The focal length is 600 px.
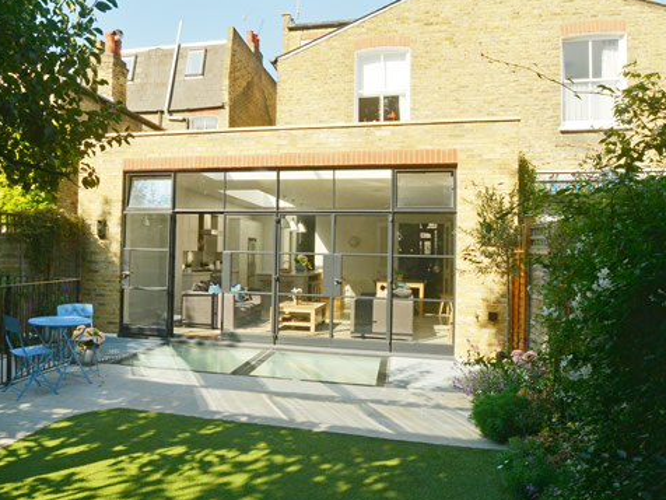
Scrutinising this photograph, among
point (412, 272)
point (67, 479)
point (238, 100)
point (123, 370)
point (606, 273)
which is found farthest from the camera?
point (238, 100)

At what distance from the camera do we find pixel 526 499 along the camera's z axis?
4802mm

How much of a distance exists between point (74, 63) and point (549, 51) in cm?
1163

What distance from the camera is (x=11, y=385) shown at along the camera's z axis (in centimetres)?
736

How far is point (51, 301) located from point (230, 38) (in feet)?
41.9

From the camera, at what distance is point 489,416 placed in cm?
635

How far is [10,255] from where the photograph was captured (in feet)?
31.7

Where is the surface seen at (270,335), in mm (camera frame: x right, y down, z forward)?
(-1326, 1677, 11804)

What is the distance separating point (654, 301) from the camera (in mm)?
2779

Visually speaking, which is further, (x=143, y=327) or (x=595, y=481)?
(x=143, y=327)

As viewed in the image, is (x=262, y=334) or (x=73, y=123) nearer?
(x=73, y=123)

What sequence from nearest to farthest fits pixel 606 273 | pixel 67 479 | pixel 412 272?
1. pixel 606 273
2. pixel 67 479
3. pixel 412 272

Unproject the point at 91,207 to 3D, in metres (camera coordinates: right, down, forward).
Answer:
(-5.11, -0.89, 11.77)

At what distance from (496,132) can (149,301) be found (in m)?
7.35

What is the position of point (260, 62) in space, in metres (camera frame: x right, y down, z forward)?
(-3.12, -7.73, 24.12)

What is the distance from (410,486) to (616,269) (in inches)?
110

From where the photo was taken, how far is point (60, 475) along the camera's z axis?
464 cm

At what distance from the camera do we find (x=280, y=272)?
11.7 m

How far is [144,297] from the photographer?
1193 cm

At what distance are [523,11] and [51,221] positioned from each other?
10859 millimetres

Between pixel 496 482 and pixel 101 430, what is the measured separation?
3736 mm

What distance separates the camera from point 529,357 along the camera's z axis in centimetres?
688

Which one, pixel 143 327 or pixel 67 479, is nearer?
pixel 67 479
